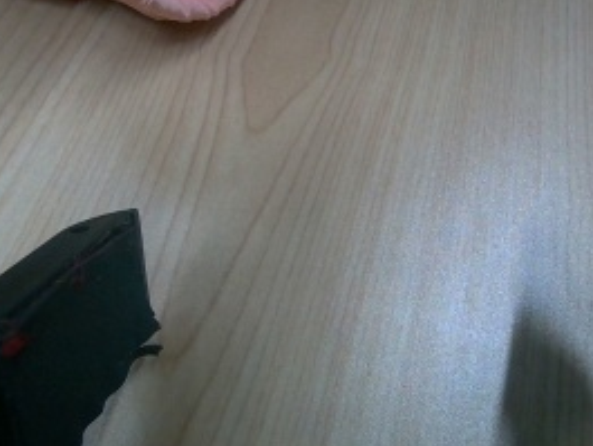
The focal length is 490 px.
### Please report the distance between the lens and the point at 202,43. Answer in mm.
138

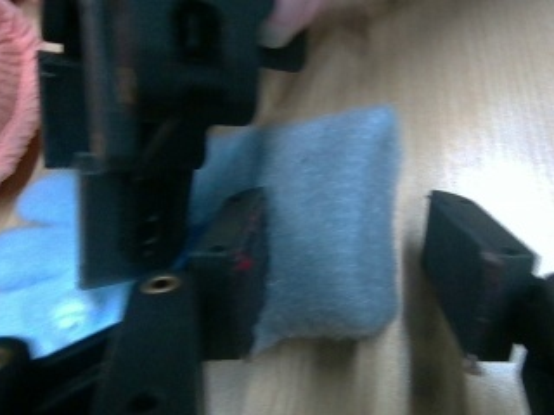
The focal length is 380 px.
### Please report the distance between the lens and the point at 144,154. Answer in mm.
71

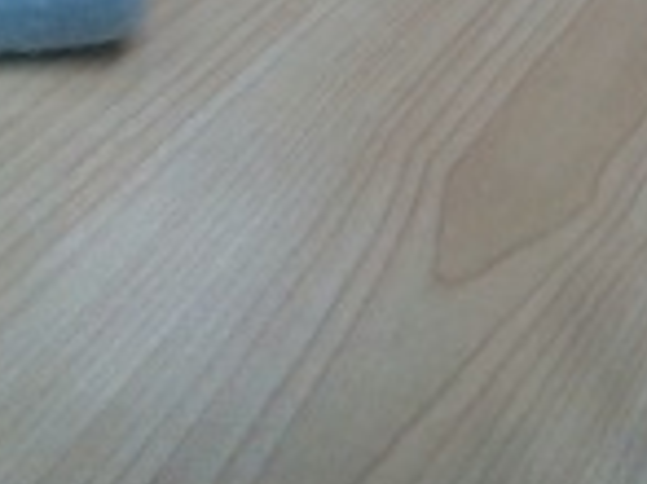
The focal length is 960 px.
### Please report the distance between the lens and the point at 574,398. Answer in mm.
143

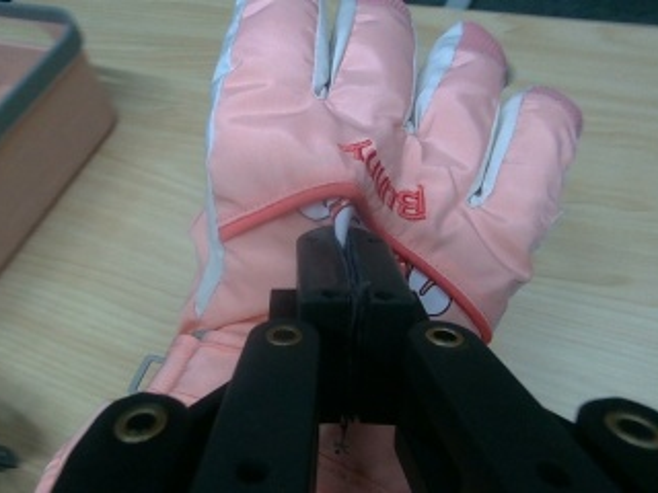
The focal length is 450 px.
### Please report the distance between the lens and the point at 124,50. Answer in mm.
430

